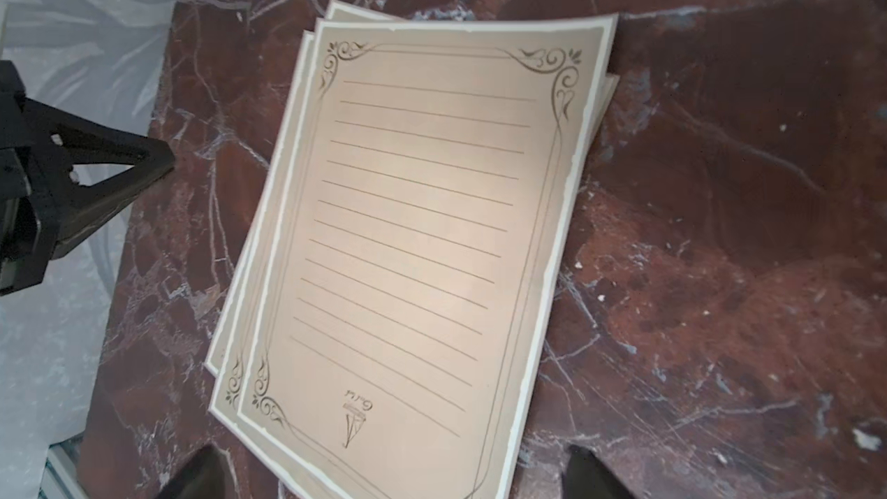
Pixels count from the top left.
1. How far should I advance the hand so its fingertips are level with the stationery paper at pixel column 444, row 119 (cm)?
18.1 cm
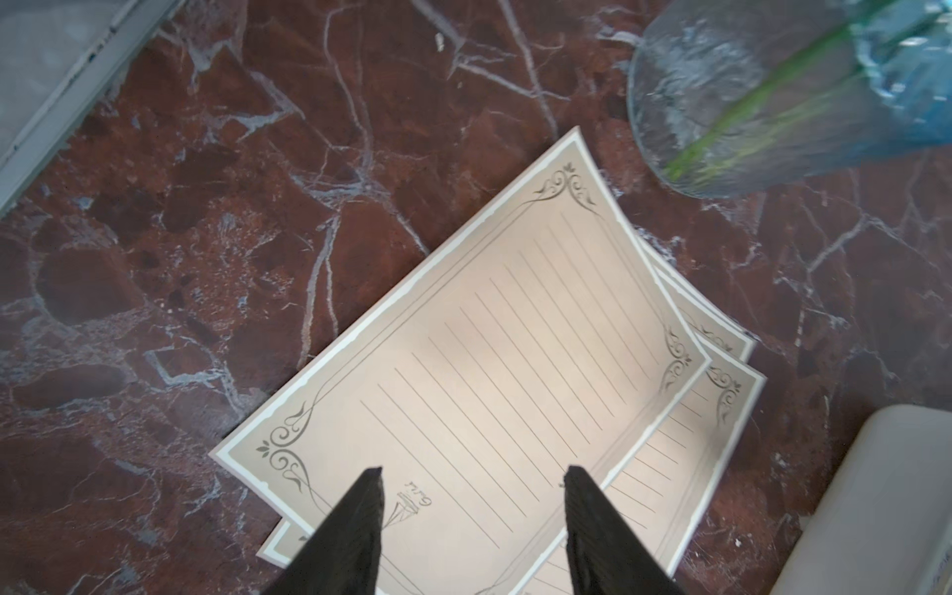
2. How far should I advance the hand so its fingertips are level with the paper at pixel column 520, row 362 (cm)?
10.3 cm
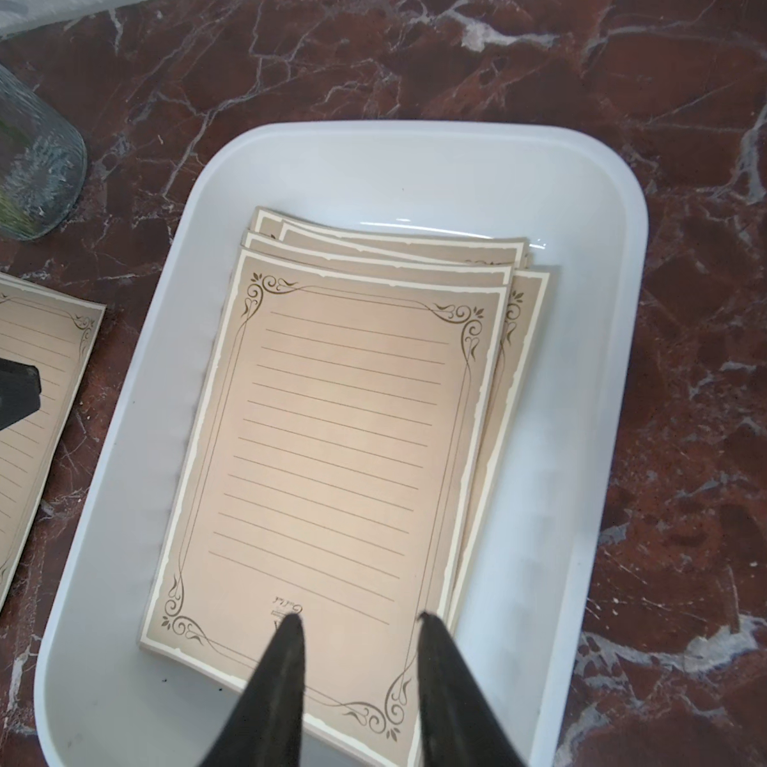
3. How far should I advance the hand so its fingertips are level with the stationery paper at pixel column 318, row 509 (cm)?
14.8 cm
